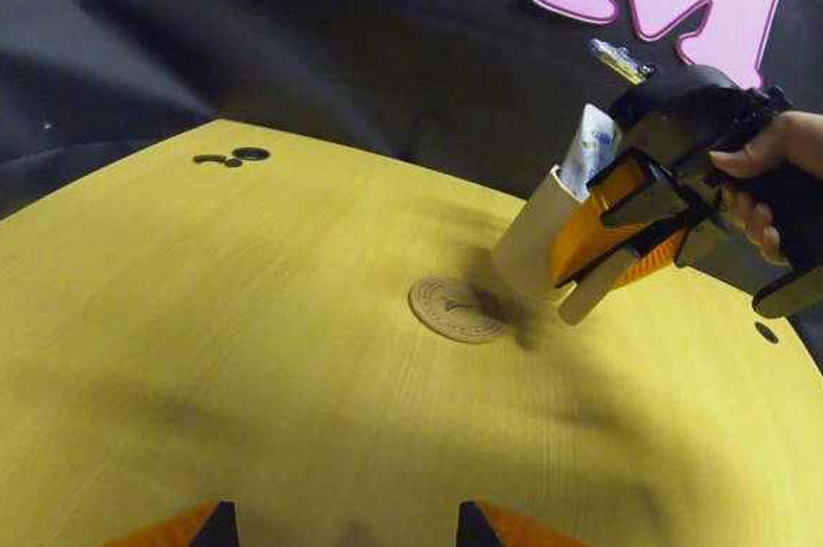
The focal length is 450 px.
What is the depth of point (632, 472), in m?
0.263
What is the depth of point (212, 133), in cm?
63.9
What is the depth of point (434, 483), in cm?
24.3
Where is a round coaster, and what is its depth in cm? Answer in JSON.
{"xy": [459, 311], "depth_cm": 38.4}
